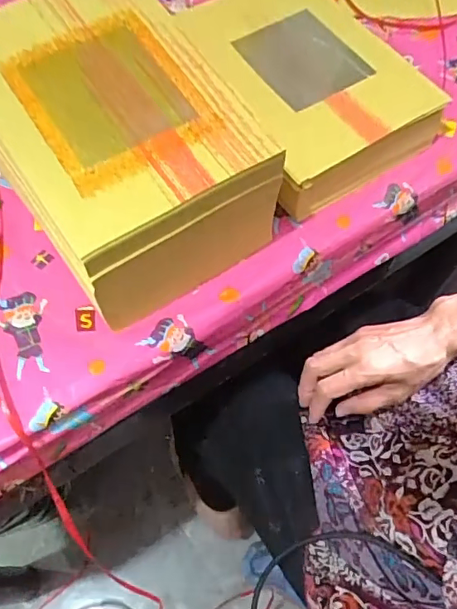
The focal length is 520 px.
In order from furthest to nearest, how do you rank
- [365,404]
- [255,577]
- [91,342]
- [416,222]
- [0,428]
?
[255,577], [416,222], [365,404], [91,342], [0,428]

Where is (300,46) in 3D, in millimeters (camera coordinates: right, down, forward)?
(67, -236, 533)

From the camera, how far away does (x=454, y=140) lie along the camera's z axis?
1.723ft

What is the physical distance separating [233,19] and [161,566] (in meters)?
0.926

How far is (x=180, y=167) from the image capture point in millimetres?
374

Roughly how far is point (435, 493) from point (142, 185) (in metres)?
0.315

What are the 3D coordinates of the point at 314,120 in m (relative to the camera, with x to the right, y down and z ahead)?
(0.075, -0.156, 0.486)

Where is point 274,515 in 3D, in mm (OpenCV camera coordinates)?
(48, 222, 514)

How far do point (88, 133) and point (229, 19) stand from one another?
25.3 cm

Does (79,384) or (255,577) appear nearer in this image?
(79,384)

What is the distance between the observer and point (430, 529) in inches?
14.65

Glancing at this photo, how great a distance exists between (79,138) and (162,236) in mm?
88

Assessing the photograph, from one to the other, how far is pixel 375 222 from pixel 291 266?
93 millimetres

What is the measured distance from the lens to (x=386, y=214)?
48.8 cm

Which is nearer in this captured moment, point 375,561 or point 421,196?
point 375,561

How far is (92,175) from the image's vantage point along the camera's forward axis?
14.50 inches

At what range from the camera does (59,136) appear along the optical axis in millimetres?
382

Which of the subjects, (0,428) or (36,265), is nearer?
(0,428)

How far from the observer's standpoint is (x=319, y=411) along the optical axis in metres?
0.459

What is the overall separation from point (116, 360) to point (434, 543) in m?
0.284

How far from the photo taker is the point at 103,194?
1.185 ft

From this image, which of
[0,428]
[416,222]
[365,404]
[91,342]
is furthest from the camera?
[416,222]

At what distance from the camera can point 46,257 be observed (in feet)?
1.502
